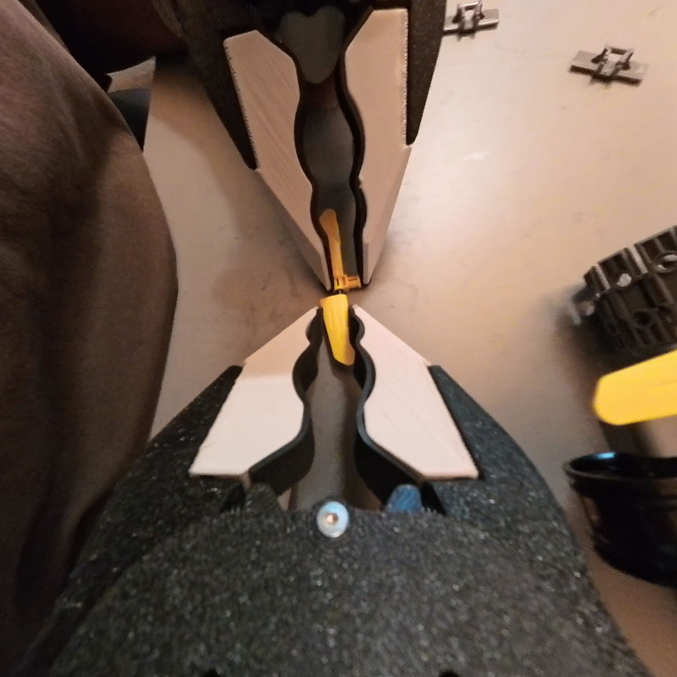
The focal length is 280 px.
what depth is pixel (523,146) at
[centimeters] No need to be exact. approx. 16 centimeters
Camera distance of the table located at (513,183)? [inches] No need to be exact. approx. 6 inches
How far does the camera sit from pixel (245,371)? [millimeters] approx. 93 millimeters
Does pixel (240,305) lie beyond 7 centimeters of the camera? yes
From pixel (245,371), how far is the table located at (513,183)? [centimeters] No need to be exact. approx. 17 centimeters
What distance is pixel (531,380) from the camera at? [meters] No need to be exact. approx. 0.13 meters
